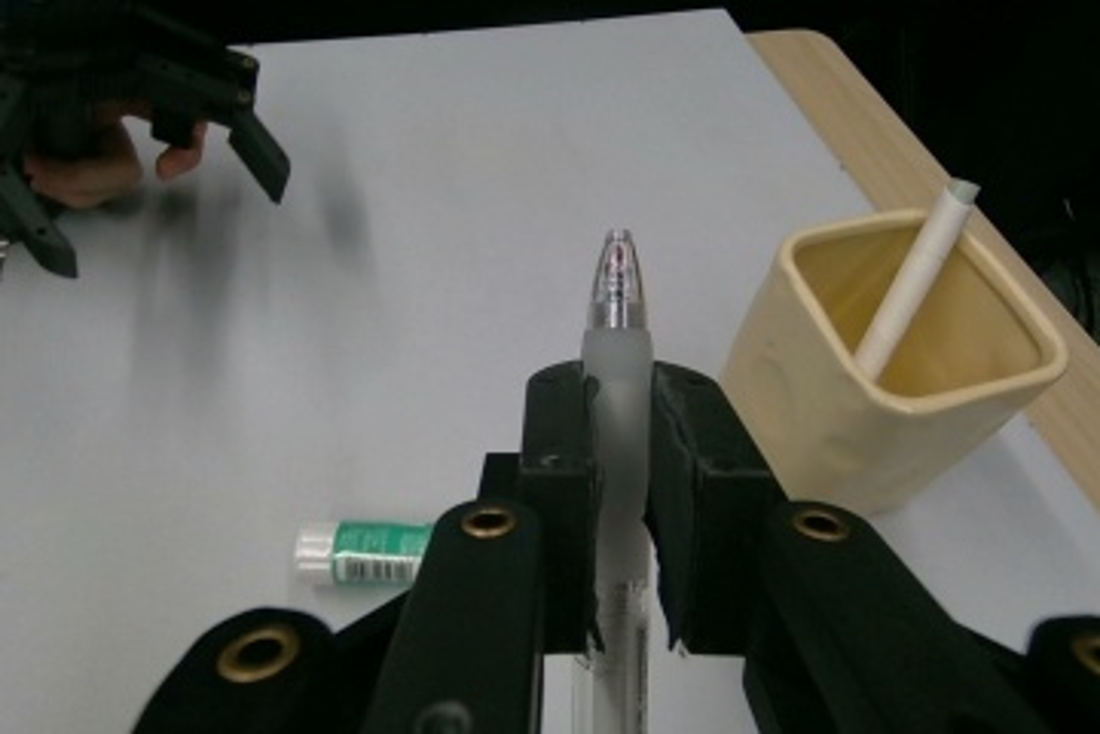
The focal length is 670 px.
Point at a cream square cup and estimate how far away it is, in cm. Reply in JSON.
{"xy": [857, 435], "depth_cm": 21.8}
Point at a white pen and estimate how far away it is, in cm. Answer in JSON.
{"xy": [609, 337], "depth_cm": 8.6}
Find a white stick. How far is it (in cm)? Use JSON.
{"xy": [942, 224], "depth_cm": 24.0}
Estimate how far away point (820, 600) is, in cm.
5.8
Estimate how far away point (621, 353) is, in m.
0.086
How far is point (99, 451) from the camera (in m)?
0.300
